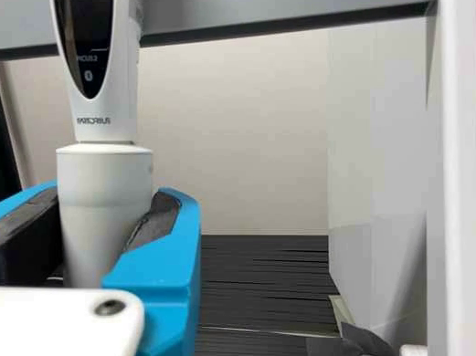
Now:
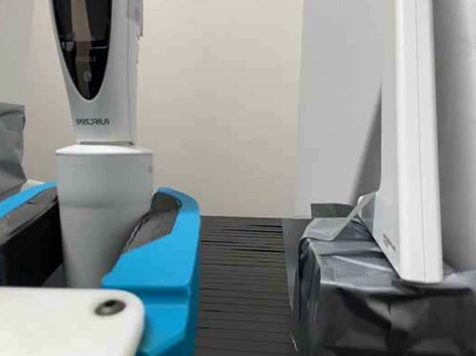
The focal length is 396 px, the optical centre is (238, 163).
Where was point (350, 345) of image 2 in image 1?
out of view
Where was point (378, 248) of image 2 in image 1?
out of view
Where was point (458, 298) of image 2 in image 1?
out of view
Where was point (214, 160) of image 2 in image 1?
[244, 166]
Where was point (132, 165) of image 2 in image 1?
moved
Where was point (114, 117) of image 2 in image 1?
moved
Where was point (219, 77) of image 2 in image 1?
[243, 74]
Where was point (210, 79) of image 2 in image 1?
[233, 78]
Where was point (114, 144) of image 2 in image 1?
moved
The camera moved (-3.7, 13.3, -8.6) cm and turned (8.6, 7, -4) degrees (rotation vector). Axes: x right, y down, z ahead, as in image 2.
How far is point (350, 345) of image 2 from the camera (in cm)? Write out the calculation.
In image 1: out of view, so can't triangulate
Estimated depth ≈ 21.7 cm
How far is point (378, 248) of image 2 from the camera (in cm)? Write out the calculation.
In image 1: out of view, so can't triangulate
Estimated depth ≈ 25.5 cm
